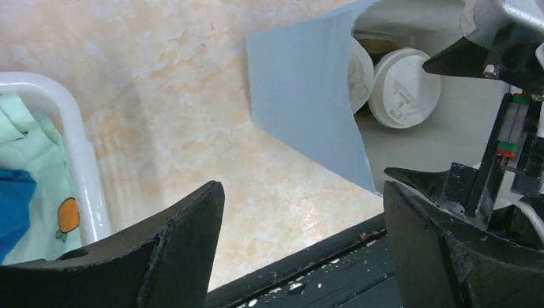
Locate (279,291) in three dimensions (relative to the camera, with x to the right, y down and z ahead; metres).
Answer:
(0.010, 0.182, 0.457)

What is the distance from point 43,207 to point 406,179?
0.339m

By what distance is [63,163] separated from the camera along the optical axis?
351mm

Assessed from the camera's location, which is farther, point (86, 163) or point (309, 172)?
point (309, 172)

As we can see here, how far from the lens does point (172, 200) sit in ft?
1.368

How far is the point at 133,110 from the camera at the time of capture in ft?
1.324

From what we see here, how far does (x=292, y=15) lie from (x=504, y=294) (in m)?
0.458

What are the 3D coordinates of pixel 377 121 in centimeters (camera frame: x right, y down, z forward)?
(13.1, -4.1, 41.2)

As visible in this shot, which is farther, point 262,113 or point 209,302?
point 209,302

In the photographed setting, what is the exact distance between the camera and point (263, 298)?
45.0cm

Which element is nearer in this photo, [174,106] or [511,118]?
[511,118]

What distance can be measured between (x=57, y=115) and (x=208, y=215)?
239 mm

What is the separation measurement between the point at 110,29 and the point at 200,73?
0.107 m

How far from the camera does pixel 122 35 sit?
1.311ft

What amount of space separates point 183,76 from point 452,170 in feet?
1.124

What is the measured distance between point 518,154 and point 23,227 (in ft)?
1.285

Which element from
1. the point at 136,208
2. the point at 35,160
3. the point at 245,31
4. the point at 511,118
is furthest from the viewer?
the point at 245,31

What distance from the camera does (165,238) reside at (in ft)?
0.297

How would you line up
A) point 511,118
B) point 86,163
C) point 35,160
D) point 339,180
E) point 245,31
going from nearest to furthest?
point 511,118, point 86,163, point 35,160, point 245,31, point 339,180

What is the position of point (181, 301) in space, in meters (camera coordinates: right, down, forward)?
(-0.026, 0.043, 0.103)

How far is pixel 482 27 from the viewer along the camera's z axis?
0.369ft

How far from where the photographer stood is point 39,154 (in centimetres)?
34.5

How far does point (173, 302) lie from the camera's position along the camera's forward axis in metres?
0.096
